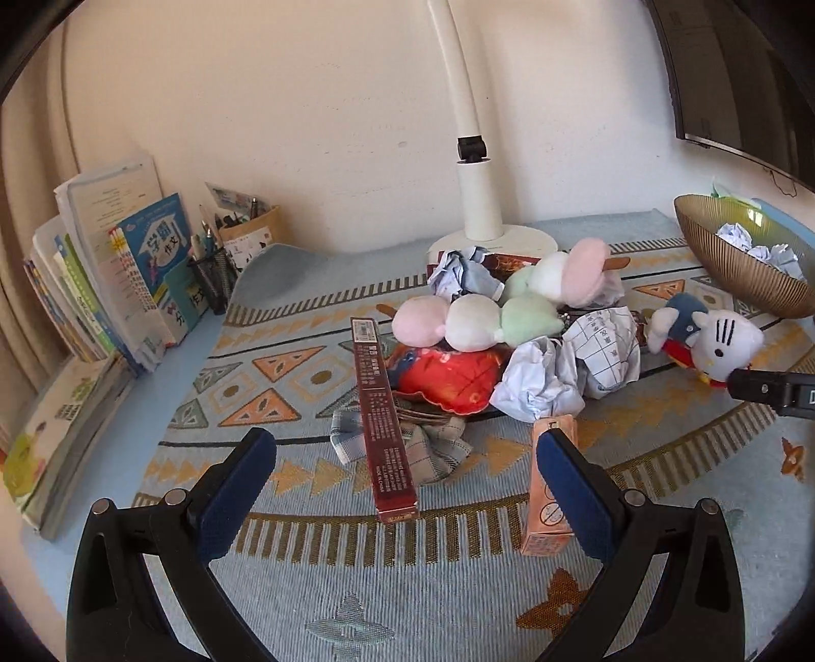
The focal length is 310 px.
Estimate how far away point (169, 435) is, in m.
0.23
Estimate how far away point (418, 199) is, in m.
0.42
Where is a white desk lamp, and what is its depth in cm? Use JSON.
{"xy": [485, 228], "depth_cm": 36.2}
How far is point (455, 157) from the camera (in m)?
0.38
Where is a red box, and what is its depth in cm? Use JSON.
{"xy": [391, 484], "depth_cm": 12.9}
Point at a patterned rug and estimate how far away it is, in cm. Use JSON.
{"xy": [326, 582], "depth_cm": 12.3}
